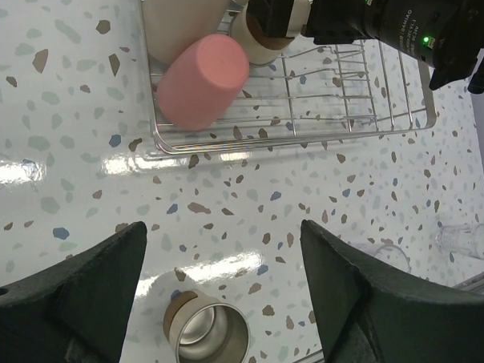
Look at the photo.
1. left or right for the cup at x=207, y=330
Left.
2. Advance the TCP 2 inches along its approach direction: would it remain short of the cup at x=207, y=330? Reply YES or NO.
NO.
